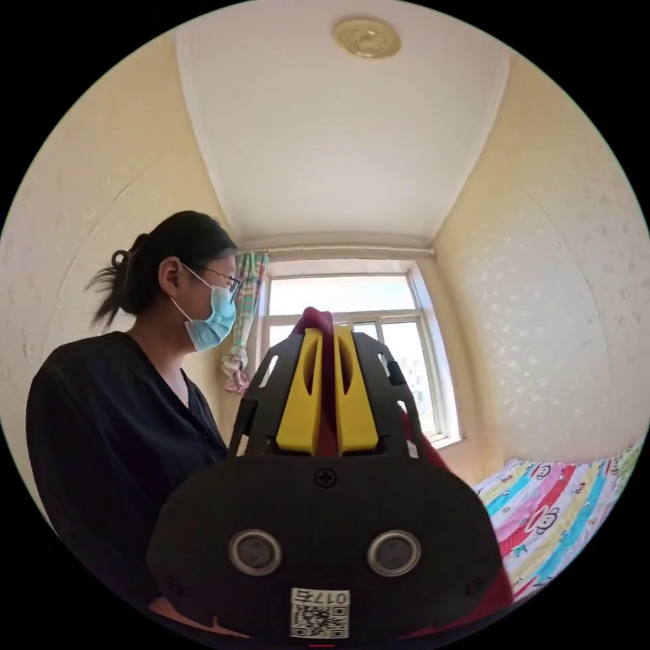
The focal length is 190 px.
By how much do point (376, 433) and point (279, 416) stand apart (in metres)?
0.037

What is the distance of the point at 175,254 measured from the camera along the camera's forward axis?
22.0cm

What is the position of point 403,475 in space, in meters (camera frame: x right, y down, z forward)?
(0.023, 0.042, 0.043)

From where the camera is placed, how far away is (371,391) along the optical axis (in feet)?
0.250

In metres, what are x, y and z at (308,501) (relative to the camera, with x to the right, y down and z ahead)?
(-0.004, 0.045, 0.039)

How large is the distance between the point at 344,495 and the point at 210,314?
11.94 inches

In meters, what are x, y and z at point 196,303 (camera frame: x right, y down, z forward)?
(-0.198, -0.045, 0.251)

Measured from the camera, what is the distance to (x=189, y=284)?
0.240 metres

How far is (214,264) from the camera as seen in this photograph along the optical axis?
0.858ft

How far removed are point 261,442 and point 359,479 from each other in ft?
0.117

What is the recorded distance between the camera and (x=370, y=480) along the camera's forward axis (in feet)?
0.141

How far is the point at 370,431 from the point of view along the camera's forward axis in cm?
6.3

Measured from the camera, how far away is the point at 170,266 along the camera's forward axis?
21.9cm

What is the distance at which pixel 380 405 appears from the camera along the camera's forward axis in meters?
0.071

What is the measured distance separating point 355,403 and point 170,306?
0.990ft

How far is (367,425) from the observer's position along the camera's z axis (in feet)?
0.212
